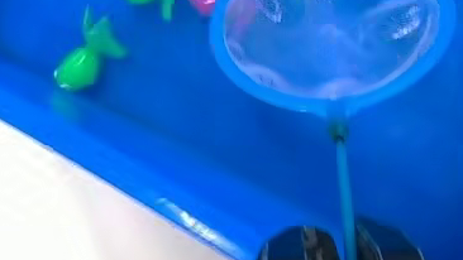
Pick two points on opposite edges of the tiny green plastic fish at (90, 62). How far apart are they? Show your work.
Physical span ≈ 3.2 cm
Edges: (77, 90), (109, 25)
Apparent span = √((109 - 77)² + (90 - 25)²) = 72 px
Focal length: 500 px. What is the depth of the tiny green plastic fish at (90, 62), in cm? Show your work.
Depth = focal length × physical span / apparent span = 500 × 3.2 / 72 = 22.2 cm
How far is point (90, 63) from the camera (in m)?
0.213
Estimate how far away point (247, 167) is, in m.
0.188
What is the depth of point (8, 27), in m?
0.224
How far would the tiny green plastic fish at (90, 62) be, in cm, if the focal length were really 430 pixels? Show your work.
Depth = focal length × physical span / apparent span = 430 × 3.2 / 72 = 19.1 cm
